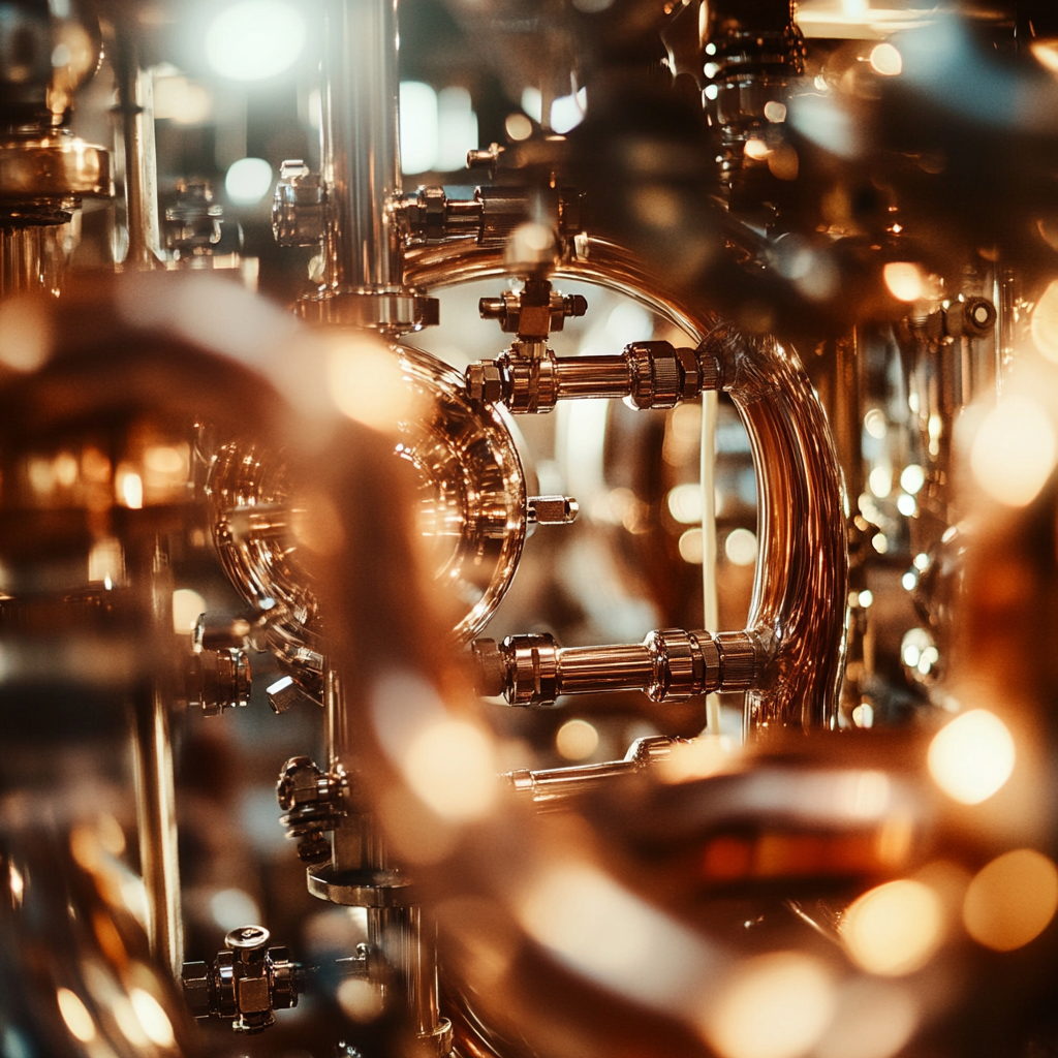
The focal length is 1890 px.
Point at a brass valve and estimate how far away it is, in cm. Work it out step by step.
Pixel: (245, 982)
Endpoints: (184, 994), (305, 970)
Apparent span = √((305 - 184)² + (994 - 970)²) = 123 px
Actual span ≈ 4.4 cm
Distance = focal length · actual span / apparent span = 1890 · 4.4 / 123 = 67.6 cm
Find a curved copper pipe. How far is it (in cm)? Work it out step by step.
Pixel: (781, 478)
Endpoints: (590, 237), (836, 711)
Apparent span = √((836 - 590)² + (711 - 237)²) = 534 px
Actual span ≈ 20.8 cm
Distance = focal length · actual span / apparent span = 1890 · 20.8 / 534 = 73.6 cm
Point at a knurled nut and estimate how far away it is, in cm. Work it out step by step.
Pixel: (531, 668)
Endpoints: (530, 634), (533, 703)
Apparent span = √((533 - 530)² + (703 - 634)²) = 69 px
Actual span ≈ 2.5 cm
Distance = focal length · actual span / apparent span = 1890 · 2.5 / 69 = 68.5 cm
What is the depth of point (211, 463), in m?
0.67
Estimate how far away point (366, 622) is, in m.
0.49
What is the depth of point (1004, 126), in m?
0.70
